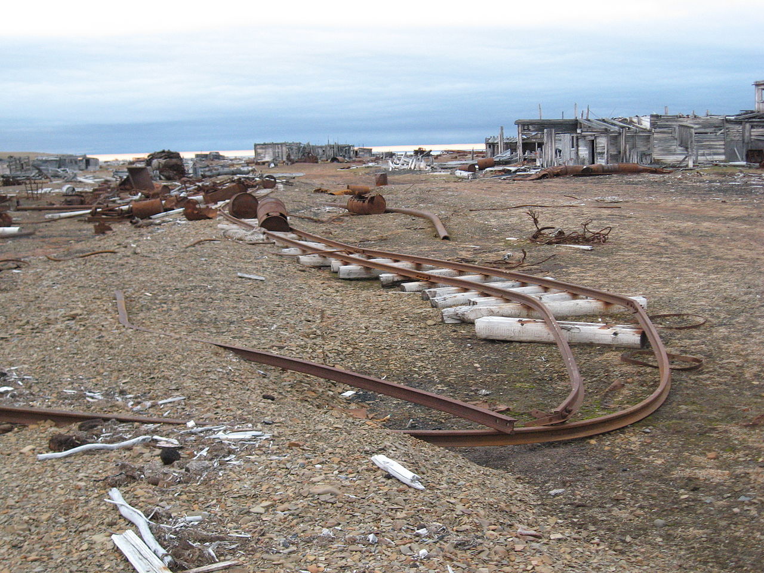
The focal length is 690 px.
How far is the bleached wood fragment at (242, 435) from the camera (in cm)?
441.0
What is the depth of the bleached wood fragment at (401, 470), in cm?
403.9
